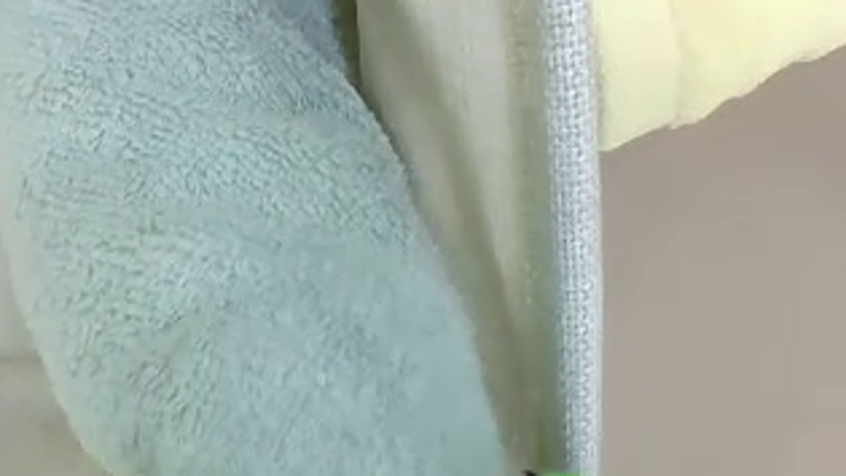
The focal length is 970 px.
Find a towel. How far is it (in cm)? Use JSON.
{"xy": [251, 337], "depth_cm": 12.7}
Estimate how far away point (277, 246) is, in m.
0.14
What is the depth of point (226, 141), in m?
0.15
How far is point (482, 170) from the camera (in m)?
0.16
